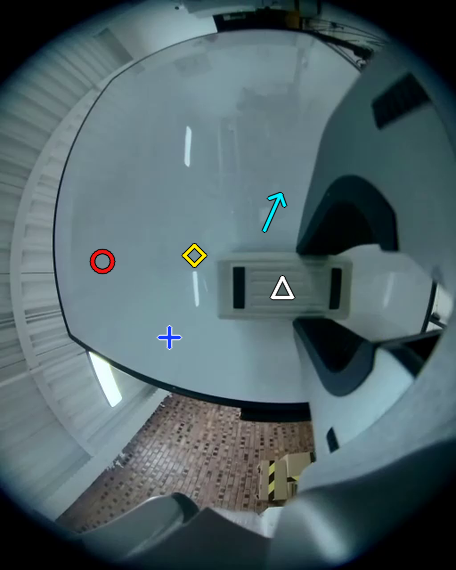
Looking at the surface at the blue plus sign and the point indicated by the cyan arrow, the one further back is the surface at the blue plus sign.
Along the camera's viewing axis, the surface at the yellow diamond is 146 mm out.
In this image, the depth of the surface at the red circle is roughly 180 mm.
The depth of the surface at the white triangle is 90 mm.
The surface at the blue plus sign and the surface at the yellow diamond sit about 119 mm from each other.
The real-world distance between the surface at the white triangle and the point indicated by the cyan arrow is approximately 101 mm.
